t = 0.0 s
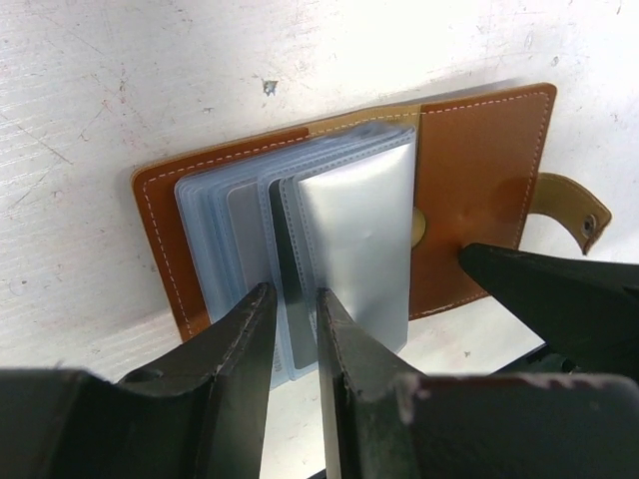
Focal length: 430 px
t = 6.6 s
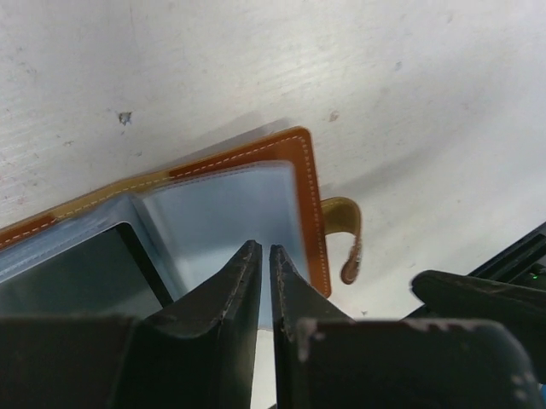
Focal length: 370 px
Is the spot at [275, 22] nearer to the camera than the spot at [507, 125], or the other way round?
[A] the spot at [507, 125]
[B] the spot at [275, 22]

B

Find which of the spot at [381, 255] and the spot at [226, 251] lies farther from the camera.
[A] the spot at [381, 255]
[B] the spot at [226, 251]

A

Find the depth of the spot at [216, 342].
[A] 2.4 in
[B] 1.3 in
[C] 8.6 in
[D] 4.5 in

A

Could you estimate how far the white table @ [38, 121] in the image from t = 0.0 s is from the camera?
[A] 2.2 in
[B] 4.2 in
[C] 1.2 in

B

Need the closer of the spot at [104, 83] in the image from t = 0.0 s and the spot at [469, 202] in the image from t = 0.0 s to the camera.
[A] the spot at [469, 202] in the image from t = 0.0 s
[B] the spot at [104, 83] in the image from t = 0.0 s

B

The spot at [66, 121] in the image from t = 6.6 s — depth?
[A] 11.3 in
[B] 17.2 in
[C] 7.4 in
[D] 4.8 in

D

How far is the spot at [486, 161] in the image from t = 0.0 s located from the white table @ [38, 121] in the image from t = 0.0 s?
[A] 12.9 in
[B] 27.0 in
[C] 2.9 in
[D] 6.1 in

D

